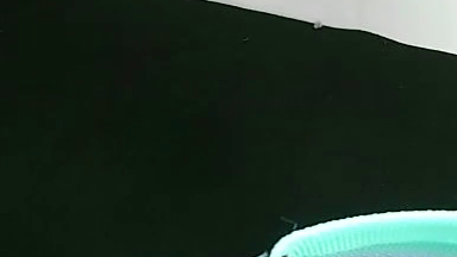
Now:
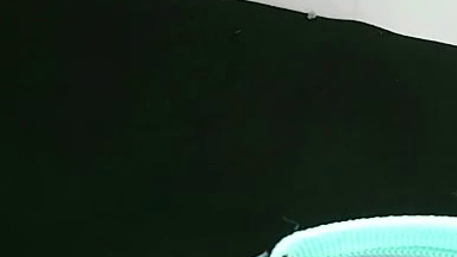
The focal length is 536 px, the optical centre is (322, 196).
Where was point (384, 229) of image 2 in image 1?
moved
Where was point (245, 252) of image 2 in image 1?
out of view
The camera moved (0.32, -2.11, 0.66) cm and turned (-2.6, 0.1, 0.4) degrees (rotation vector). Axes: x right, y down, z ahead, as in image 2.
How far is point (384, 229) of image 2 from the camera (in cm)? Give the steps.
Match in image 1: it moved, so can't triangulate
Estimated depth ≈ 15.5 cm
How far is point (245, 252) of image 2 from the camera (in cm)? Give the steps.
Match in image 1: out of view, so can't triangulate
Estimated depth ≈ 42.7 cm
